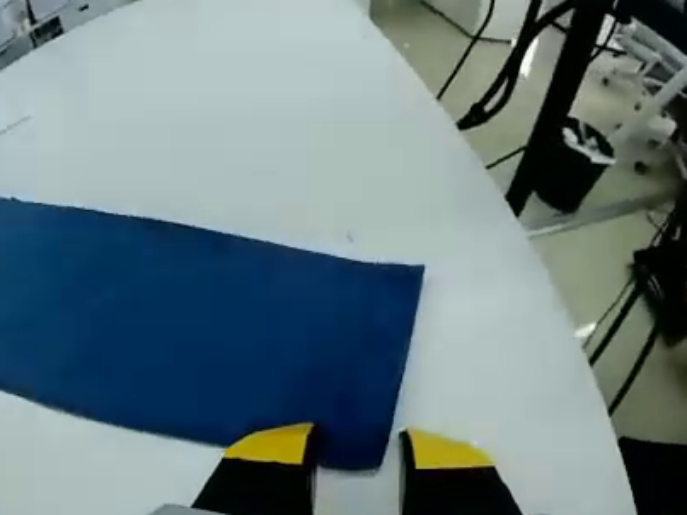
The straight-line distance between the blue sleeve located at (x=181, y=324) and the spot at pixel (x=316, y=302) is 6.1 cm.
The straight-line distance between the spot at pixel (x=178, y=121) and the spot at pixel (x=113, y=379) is 19.1 cm.
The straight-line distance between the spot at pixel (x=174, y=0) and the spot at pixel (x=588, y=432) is 81.6 cm.
